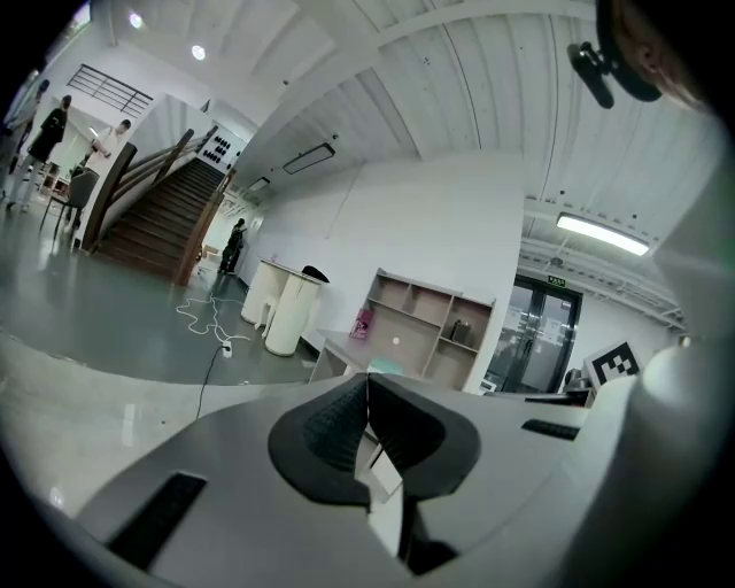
Out of the point at [283, 333] and the point at [293, 222], closest to the camera is the point at [283, 333].
The point at [485, 249] sits 1.1 metres from the camera.
Taking depth into account, the point at [216, 298] and the point at [256, 363] are 1.5 metres apart.
In camera coordinates, the point at [256, 363] has a depth of 1.1 metres.
Measured in 3D, the distance from the point at [283, 333] to the point at [293, 222] is 2.2 metres.
